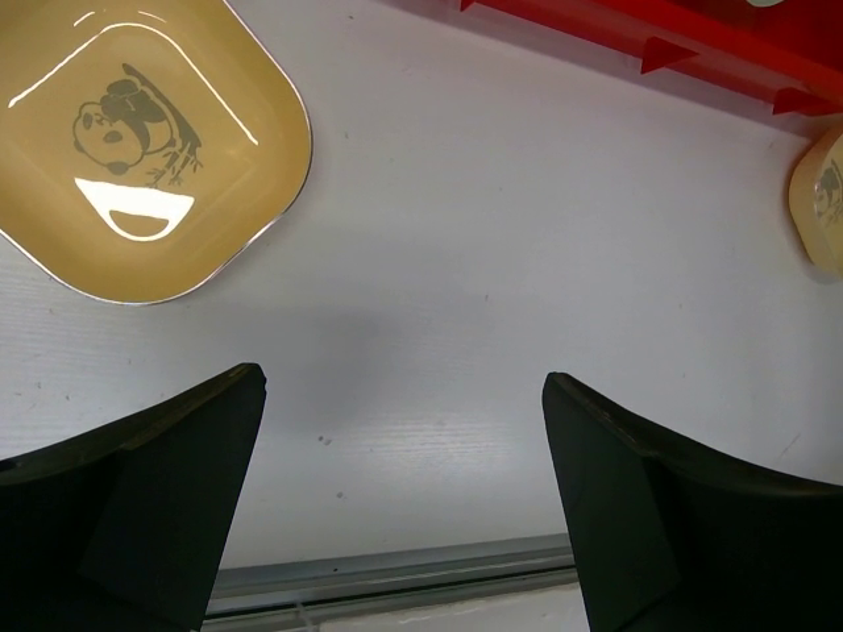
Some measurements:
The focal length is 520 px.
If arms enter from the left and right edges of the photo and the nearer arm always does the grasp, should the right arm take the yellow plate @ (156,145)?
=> no
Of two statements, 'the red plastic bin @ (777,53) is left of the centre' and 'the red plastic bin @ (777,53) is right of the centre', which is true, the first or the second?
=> the second
